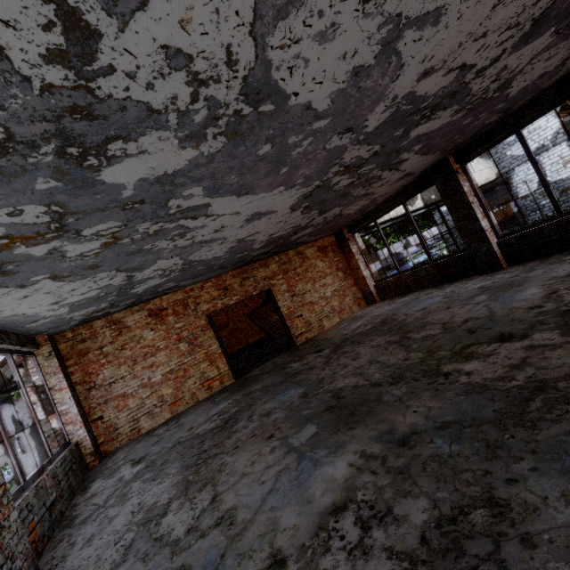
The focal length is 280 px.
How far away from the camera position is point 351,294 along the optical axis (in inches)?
447

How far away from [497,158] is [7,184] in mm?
29120

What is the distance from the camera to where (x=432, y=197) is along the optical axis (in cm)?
1814

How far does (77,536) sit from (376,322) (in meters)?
6.90

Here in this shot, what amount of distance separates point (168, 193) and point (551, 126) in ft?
89.0

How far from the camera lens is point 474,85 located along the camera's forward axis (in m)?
3.99

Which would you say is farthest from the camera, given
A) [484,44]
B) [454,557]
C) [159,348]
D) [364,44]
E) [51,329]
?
[159,348]

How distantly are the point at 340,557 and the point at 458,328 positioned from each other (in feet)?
12.8

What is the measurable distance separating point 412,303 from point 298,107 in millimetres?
6761

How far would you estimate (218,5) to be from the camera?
1560 mm

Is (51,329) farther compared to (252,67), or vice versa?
(51,329)

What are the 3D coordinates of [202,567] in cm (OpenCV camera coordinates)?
(-63, 216, 218)

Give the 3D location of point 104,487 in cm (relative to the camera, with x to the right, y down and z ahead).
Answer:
(-304, 341, 480)

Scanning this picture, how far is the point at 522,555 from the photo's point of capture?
1372mm

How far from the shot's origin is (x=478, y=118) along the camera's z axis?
18.1 ft

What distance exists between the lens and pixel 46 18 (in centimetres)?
129

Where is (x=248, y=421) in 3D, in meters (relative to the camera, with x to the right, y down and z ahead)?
(-0.60, 2.29, 4.77)

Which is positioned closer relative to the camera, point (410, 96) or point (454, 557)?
point (454, 557)

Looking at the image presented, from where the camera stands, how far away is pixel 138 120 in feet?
6.73

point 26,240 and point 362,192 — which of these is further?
point 362,192

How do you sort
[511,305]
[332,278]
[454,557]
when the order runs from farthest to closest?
1. [332,278]
2. [511,305]
3. [454,557]

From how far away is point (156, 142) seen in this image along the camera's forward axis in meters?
2.34

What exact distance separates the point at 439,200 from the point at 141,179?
20.6m
